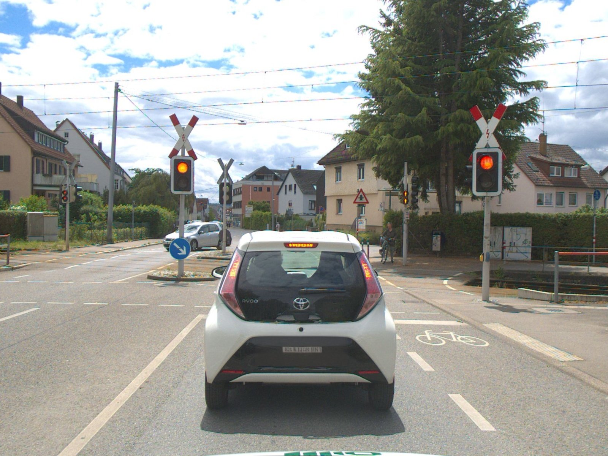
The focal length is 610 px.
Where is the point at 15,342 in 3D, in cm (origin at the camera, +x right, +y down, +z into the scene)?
(-372, 140, 788)

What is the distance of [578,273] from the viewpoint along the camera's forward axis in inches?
877

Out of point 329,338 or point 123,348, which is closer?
point 329,338

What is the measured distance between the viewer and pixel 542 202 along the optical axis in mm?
60080

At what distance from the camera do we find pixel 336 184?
5663 cm

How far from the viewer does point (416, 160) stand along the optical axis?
2629cm

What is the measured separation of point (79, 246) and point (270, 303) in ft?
101

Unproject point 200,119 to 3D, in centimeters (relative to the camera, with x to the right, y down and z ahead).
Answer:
(-293, -293, 1731)

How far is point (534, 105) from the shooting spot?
992 inches

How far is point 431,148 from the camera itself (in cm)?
2846

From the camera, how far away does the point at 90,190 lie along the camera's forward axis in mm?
65812

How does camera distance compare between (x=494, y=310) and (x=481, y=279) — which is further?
(x=481, y=279)

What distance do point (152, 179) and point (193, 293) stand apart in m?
63.1

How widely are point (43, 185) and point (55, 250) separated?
2612 cm

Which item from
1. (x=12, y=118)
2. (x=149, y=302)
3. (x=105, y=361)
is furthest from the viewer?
(x=12, y=118)

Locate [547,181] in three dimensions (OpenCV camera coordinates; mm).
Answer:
(23083, -4262, 58423)

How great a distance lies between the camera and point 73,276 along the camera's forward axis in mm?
17804

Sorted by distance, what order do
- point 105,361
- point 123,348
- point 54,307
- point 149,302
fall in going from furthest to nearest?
point 149,302, point 54,307, point 123,348, point 105,361

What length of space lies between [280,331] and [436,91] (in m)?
24.6

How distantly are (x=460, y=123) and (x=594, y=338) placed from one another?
17.4 meters

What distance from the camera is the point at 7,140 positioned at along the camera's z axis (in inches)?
2085

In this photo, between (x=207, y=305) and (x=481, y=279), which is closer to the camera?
(x=207, y=305)

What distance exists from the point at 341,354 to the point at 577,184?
61199mm
